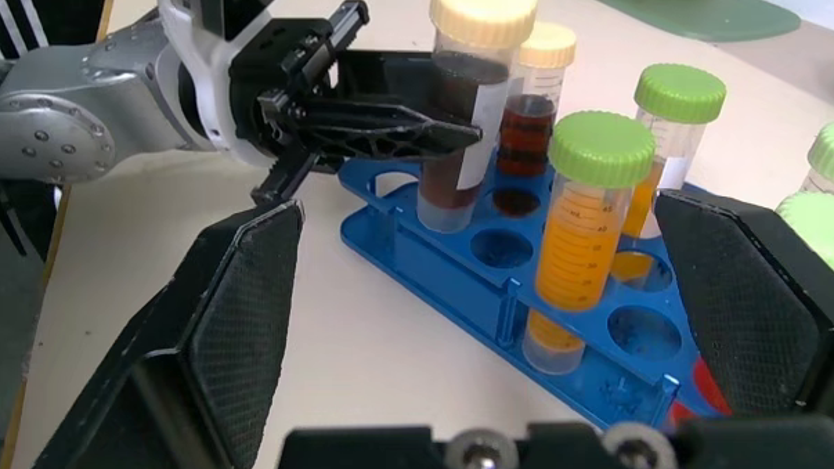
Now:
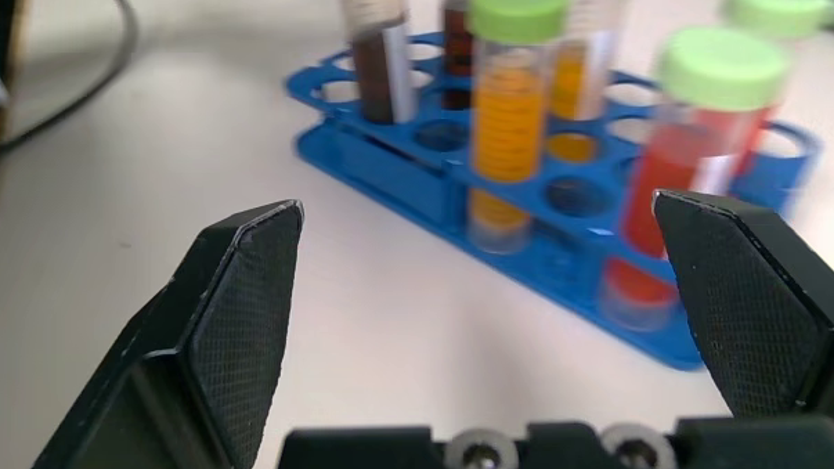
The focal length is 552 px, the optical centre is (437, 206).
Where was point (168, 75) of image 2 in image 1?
hidden
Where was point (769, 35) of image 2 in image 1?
out of view
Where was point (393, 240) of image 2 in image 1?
[443, 346]
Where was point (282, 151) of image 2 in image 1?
[335, 234]
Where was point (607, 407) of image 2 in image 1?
out of view
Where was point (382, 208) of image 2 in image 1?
[433, 308]
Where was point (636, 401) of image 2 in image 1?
out of view
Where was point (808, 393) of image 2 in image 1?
on the gripper
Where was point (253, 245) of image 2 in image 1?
on the gripper
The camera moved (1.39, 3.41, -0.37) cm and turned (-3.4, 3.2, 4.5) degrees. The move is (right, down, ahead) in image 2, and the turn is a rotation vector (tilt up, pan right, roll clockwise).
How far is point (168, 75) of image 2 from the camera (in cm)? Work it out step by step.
Match in image 1: hidden, so can't triangulate
Depth by eye ≈ 38.7 cm
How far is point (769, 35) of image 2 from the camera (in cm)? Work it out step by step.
Match in image 1: out of view, so can't triangulate
Depth by eye ≈ 19.5 cm
